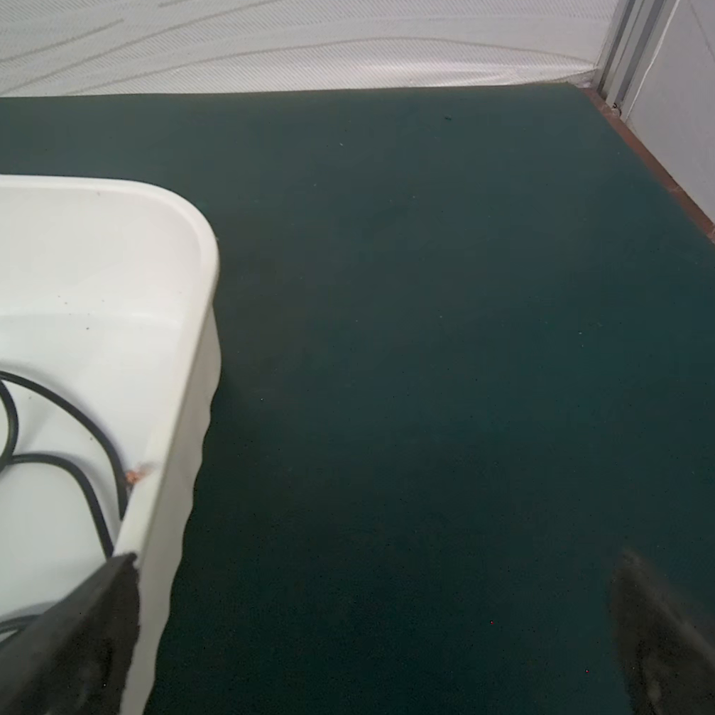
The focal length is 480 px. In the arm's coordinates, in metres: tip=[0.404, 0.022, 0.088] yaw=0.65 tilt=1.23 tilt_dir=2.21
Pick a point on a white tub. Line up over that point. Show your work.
White tub: pixel (64, 275)
Where the gripper would land: (352, 669)
Offset right in the picture ≈ -0.141 m
Offset up in the picture ≈ 0.137 m
Picture right, in the arm's axes = (cos(yaw), sin(yaw)) = (cos(0.65), sin(0.65)) = (0.796, 0.605)
Picture up, in the arm's axes = (-sin(yaw), cos(yaw)) = (-0.605, 0.796)
Move = offset right * picture right + offset up * picture up = -0.141 * (0.796, 0.605) + 0.137 * (-0.605, 0.796) = (-0.195, 0.024) m
New position = tip + move = (0.404, 0.022) + (-0.195, 0.024) = (0.209, 0.046) m
Distance to move = sqrt((-0.195)^2 + 0.024^2) = 0.196 m
Lined up before moving (within 0.02 m)? 0.196 >= 0.02, so no
